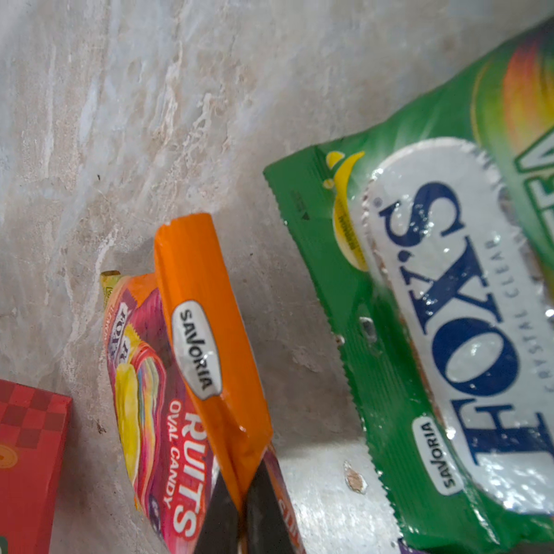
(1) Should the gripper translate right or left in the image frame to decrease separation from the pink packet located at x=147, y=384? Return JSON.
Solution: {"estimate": "left"}
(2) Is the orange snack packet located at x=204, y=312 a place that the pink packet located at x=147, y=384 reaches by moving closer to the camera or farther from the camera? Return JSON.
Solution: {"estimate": "closer"}
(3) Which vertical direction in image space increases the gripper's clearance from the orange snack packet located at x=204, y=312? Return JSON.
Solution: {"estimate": "down"}
